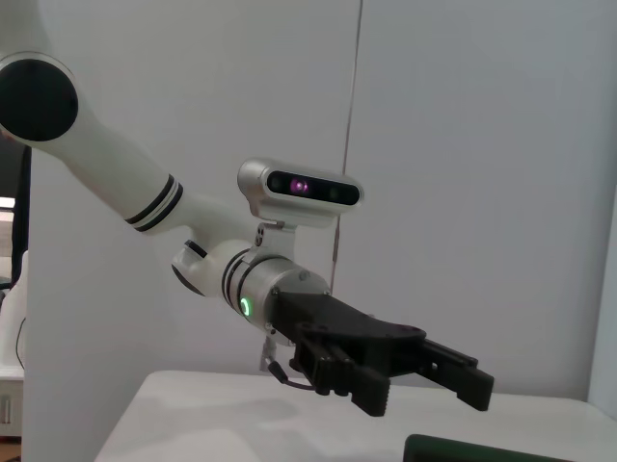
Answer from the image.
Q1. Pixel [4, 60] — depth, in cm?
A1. 39.1 centimetres

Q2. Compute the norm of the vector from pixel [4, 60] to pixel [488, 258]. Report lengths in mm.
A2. 586 millimetres

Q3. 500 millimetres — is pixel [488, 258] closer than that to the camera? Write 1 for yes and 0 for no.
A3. 0

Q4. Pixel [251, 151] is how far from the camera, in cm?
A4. 71.6 centimetres

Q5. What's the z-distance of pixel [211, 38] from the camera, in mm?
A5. 696 millimetres

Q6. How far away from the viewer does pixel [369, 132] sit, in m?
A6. 0.728 metres

